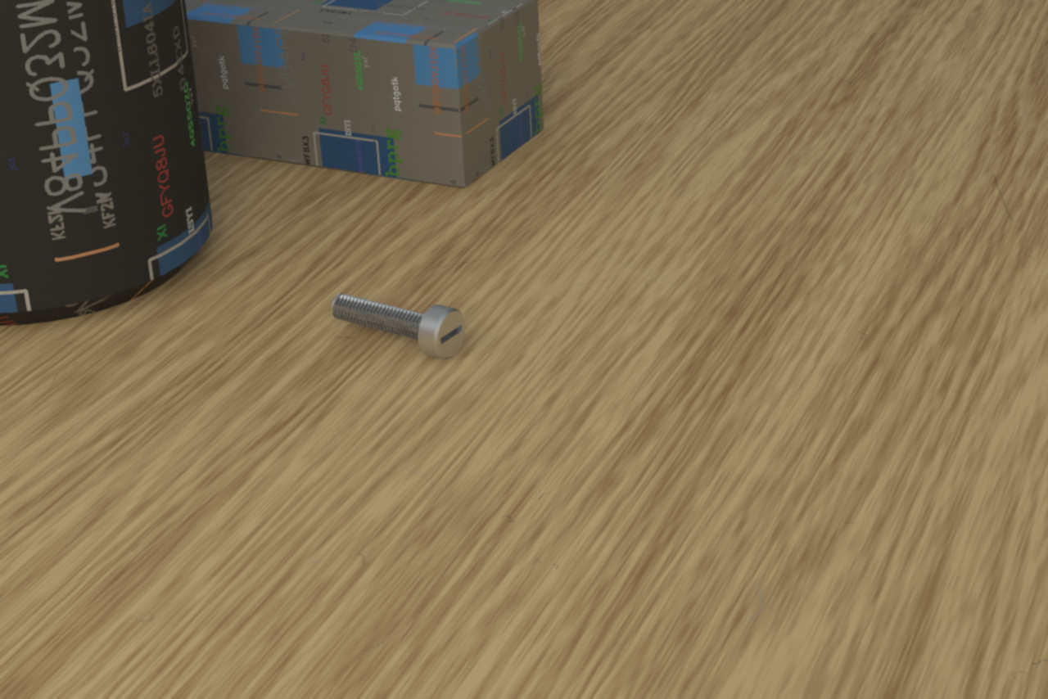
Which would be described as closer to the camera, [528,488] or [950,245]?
[528,488]

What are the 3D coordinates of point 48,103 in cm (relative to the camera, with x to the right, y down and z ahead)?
(-10.3, -5.3, 44.4)

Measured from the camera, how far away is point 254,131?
555 millimetres

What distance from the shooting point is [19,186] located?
17.68 inches

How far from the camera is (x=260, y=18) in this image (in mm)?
544

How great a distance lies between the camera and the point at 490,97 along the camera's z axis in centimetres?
53.6

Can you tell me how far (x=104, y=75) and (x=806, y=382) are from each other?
0.166 m

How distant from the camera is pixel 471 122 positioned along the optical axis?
528 millimetres

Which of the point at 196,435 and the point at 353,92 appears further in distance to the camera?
the point at 353,92

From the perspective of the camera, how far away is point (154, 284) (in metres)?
0.479

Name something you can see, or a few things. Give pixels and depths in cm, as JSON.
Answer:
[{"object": "bolt", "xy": [427, 328], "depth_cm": 43.7}]

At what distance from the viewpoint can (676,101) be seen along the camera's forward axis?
586 millimetres

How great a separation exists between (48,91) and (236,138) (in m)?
0.119

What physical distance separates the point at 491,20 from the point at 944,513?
0.696 feet

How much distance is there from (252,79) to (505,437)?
178 mm

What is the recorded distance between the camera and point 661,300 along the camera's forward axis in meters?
0.465

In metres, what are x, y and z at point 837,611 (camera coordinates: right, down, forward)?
(0.053, 0.045, 0.349)

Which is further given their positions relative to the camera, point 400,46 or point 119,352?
point 400,46
